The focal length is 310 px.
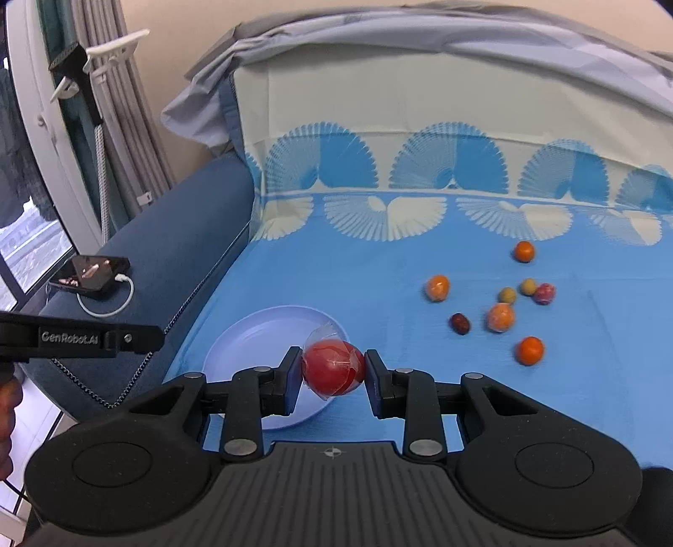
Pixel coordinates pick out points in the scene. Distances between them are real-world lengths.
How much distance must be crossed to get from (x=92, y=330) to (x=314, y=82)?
69.1cm

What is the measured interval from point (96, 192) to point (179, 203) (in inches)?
20.95

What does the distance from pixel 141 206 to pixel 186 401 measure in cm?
101.4

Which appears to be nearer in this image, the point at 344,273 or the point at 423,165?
the point at 344,273

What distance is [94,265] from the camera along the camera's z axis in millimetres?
380

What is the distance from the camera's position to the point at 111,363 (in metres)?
0.33

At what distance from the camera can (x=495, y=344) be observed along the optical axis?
14.75 inches

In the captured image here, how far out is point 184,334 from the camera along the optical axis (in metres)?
0.47

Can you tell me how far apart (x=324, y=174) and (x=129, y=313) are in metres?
0.51

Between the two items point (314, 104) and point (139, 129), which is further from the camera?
point (139, 129)

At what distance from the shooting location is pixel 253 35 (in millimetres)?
585

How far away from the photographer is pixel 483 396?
77mm

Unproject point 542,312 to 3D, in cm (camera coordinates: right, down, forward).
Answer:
(30.9, 4.4, 39.3)

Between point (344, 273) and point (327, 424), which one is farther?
point (344, 273)

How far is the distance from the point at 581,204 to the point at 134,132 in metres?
1.35

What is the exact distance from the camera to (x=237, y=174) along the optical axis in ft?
2.25

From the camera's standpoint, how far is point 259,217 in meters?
0.73

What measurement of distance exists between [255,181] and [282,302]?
36.0 cm

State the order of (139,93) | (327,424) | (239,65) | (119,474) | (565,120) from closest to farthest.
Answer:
(119,474) → (327,424) → (565,120) → (239,65) → (139,93)

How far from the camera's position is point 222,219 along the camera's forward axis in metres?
0.60

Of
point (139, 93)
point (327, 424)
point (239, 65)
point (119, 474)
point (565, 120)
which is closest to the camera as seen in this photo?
point (119, 474)

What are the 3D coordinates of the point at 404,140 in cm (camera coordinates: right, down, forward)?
(15.3, -31.2, 63.4)

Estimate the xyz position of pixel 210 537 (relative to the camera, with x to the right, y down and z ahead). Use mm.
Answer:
(-18, 38, 32)
